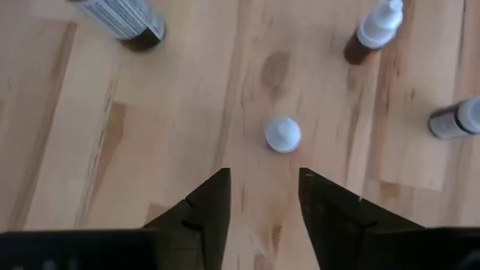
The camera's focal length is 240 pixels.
Set the gripper width for the white cap at x=282, y=132: how wide is it in cm? Digits only.
Answer: 1.8
